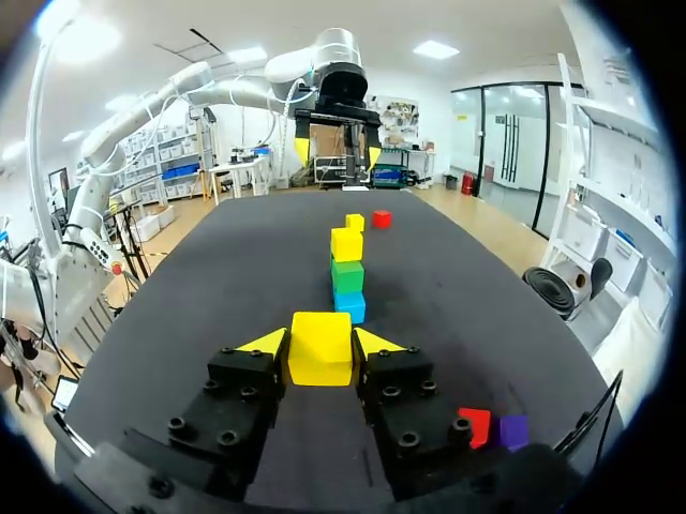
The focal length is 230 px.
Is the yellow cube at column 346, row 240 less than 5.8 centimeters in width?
Yes.
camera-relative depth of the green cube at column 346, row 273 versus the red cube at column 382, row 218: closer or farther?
closer
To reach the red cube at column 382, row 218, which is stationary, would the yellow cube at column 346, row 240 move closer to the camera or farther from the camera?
farther
